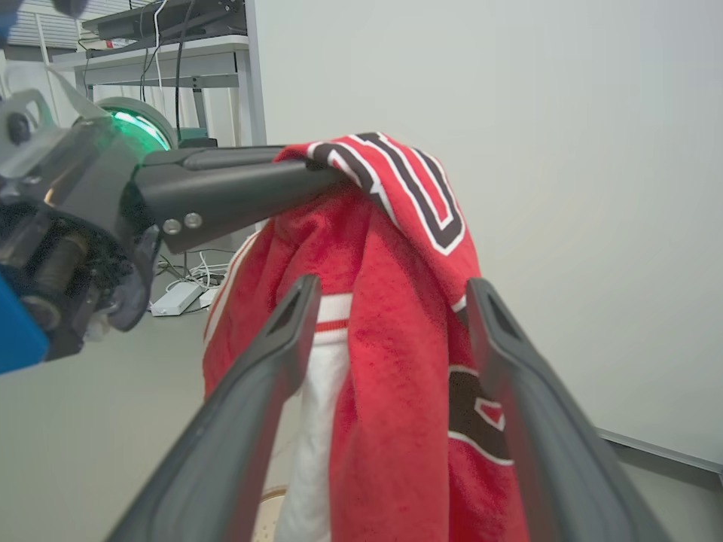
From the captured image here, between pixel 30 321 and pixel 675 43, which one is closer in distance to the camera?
pixel 30 321

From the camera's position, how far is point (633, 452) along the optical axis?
2.165 feet

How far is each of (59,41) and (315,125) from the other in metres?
1.822

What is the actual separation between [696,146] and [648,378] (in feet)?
1.198

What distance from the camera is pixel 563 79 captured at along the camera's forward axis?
48.6 cm

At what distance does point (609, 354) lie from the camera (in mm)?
576

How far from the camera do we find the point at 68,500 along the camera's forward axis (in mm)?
654

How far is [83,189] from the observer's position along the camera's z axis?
0.097 metres

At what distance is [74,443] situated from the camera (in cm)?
77.3

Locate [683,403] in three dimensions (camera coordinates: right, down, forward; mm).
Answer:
(521, 217, 537)

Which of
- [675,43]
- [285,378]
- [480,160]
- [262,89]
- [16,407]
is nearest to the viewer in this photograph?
[285,378]

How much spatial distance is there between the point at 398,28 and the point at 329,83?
161 millimetres

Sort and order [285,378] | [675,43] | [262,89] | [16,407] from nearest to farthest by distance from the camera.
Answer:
[285,378]
[675,43]
[262,89]
[16,407]

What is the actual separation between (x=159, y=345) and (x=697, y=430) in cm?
124.0

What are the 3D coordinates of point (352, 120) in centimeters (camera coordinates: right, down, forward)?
(-1.6, -27.8, 68.4)

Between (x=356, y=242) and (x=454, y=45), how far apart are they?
0.562m

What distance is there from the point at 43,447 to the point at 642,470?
1165 millimetres

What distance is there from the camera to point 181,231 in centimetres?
11.3

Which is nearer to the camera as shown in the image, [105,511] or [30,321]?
[30,321]

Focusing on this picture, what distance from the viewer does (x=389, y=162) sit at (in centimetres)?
11.7

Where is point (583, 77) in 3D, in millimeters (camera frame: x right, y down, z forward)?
(304, -267, 473)

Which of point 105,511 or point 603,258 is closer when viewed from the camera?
point 603,258

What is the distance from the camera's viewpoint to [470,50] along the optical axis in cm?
53.9
